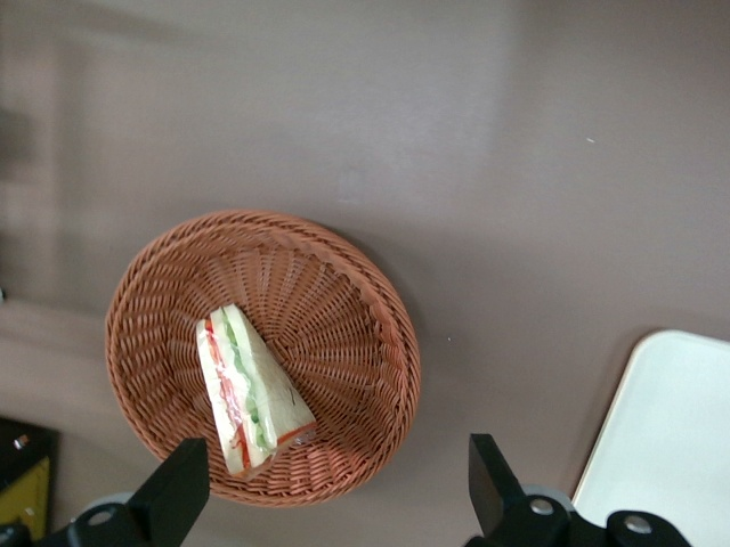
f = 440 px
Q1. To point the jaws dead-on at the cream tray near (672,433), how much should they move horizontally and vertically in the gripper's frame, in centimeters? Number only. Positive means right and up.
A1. [32.0, -14.8]

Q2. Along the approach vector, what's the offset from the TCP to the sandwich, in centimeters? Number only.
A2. 20.2

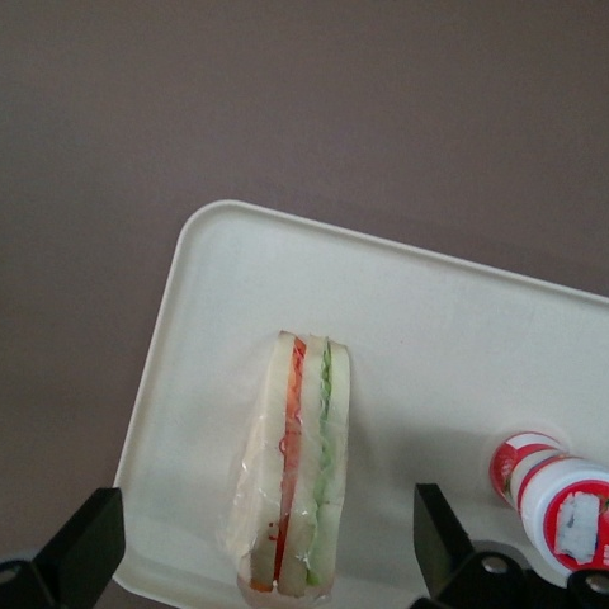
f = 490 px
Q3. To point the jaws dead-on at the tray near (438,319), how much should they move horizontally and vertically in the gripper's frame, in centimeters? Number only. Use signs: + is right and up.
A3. [10.0, 2.2]

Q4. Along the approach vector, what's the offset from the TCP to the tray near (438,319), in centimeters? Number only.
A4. 15.6

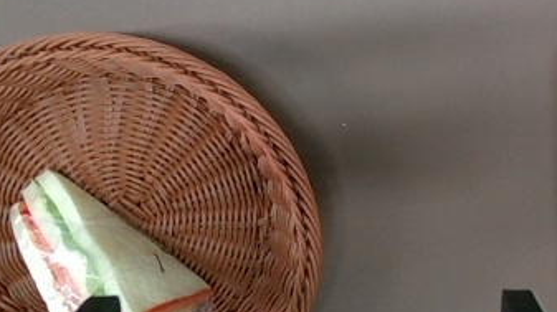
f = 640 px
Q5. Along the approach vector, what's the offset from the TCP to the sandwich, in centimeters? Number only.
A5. 22.5

